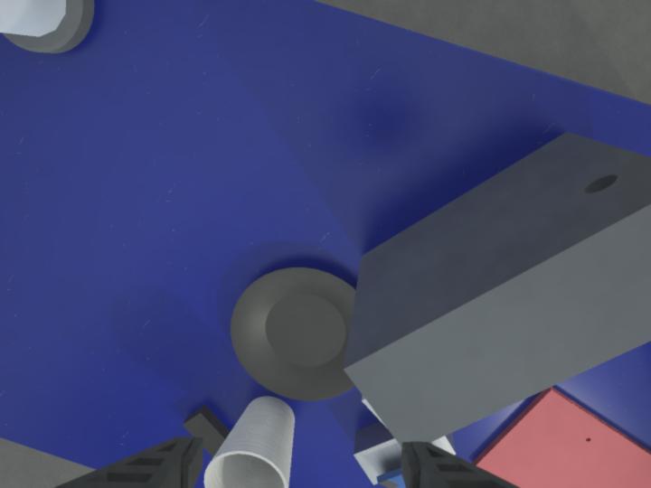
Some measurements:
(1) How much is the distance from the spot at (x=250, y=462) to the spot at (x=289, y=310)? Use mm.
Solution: 167 mm.
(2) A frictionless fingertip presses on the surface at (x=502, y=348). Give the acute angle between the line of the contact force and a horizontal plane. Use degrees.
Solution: 90 degrees.
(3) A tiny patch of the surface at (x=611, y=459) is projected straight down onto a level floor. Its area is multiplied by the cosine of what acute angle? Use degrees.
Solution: 0 degrees.
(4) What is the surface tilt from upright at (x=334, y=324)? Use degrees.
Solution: 90 degrees.
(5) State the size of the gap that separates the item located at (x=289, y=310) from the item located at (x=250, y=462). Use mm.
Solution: 15 mm.
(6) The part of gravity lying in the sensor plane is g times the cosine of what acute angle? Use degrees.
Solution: 70 degrees.
